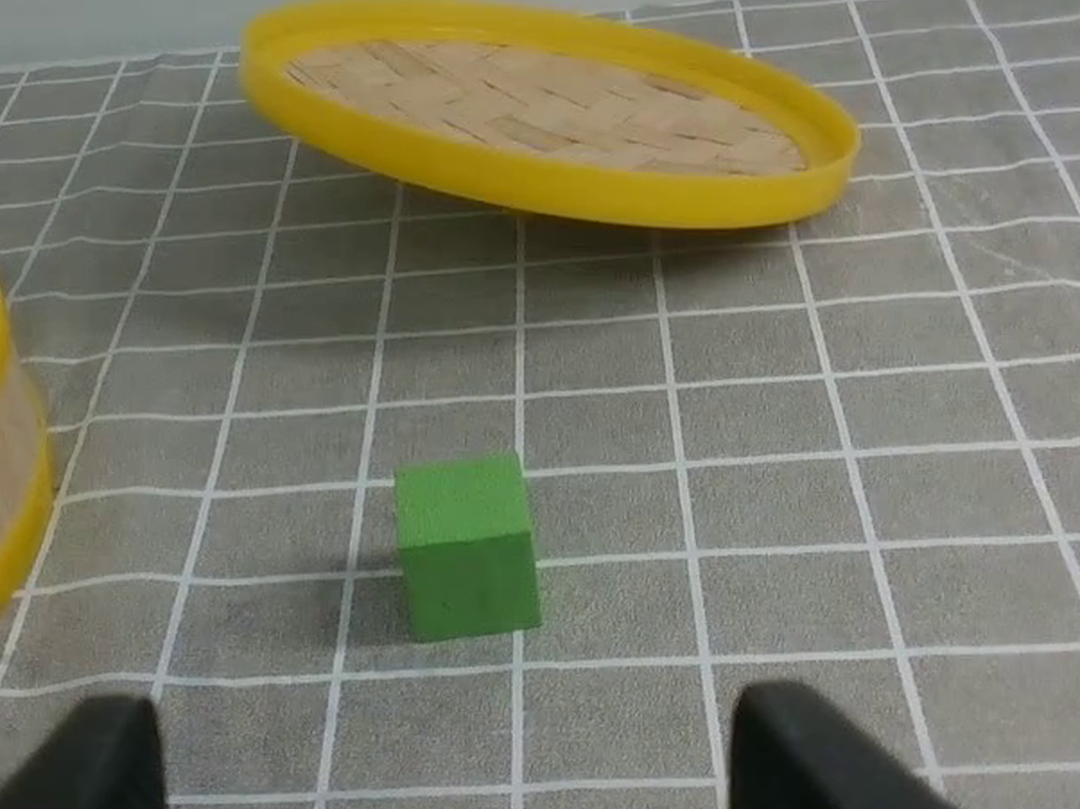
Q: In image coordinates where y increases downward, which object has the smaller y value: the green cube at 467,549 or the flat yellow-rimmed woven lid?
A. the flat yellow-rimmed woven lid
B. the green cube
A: A. the flat yellow-rimmed woven lid
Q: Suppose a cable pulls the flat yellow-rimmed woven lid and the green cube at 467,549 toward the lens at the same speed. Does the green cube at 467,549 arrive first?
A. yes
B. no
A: A. yes
